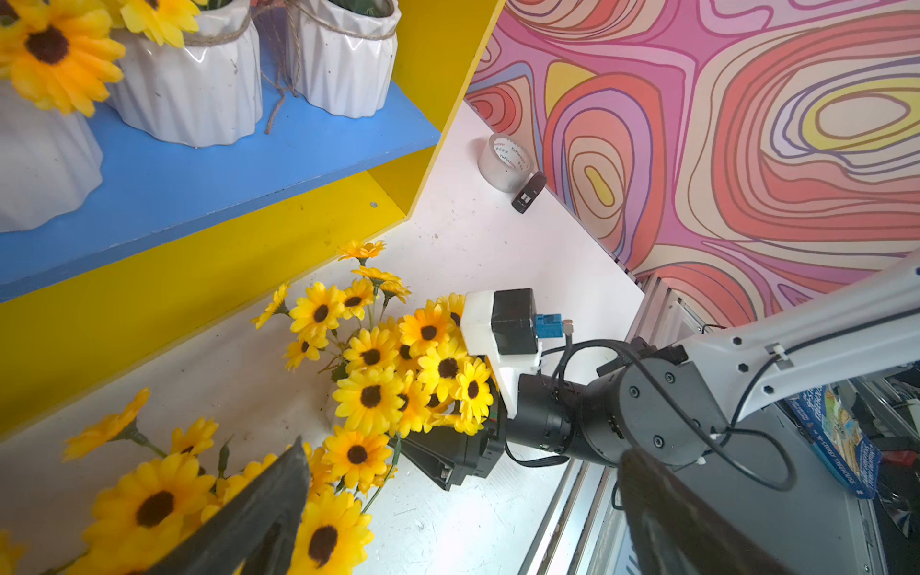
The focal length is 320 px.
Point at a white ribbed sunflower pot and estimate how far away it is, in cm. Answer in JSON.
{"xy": [340, 42], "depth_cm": 24.9}
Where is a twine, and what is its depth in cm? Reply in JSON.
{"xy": [206, 42], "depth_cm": 18.2}
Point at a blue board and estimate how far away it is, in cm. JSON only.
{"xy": [174, 188], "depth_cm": 20.3}
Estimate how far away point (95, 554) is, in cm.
11.7
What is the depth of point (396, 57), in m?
0.34
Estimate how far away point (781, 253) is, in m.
0.55
